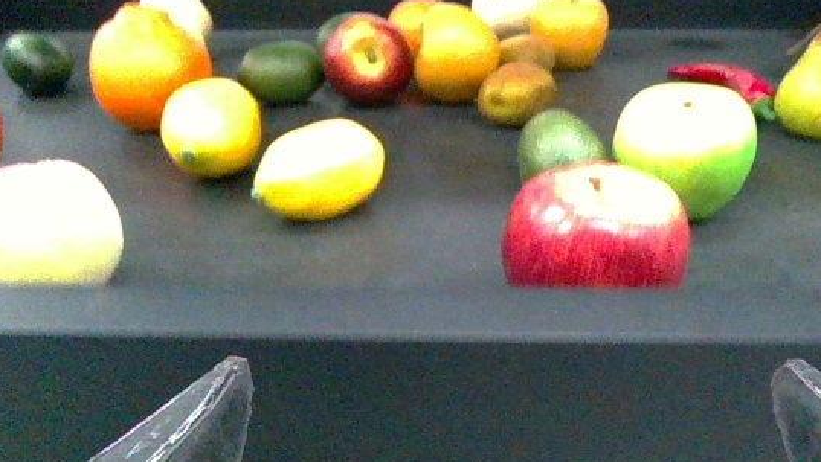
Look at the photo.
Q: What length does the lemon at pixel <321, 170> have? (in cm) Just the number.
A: 8.7
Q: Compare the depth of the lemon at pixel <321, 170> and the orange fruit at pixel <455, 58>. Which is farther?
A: orange fruit
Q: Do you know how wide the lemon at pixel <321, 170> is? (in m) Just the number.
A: 0.061
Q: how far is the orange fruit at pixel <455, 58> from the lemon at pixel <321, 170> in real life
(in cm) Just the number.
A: 22.7
